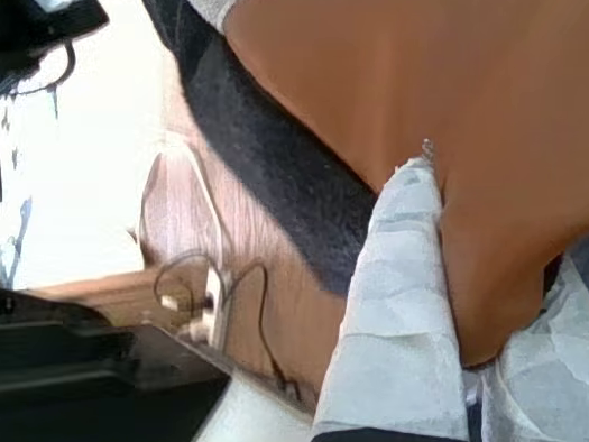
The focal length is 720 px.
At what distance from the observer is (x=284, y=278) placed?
54.63 inches

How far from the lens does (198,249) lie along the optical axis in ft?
5.562

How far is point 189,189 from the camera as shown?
1704 mm

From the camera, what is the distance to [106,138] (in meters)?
2.137

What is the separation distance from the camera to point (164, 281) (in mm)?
1624

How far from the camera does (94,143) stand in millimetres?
2211

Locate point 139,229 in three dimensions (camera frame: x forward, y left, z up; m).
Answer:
(1.976, 0.396, -0.023)

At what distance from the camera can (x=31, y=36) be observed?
0.421 m

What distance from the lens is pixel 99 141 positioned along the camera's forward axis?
7.136ft

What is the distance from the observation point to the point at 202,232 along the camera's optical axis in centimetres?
166.1

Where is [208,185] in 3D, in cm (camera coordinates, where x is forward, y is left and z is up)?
(162.0, 17.9, 7.6)
